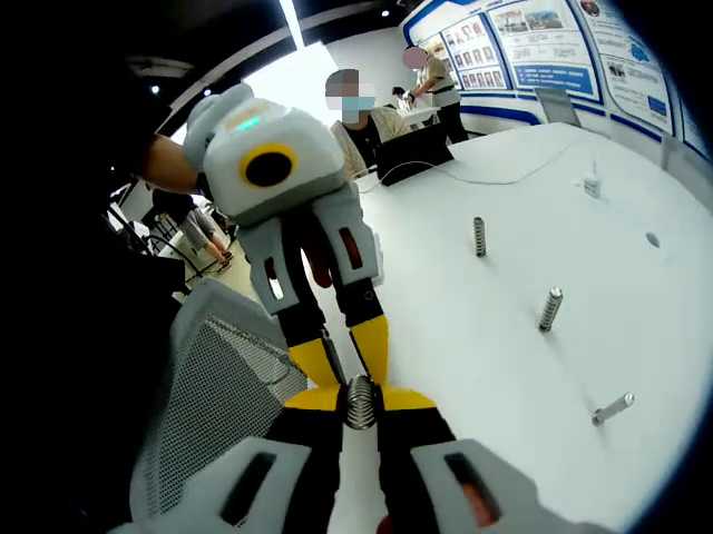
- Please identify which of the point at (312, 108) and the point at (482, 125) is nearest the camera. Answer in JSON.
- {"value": "point at (482, 125)"}
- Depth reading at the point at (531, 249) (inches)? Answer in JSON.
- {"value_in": 10.3}
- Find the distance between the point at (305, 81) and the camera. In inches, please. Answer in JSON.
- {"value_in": 116.9}
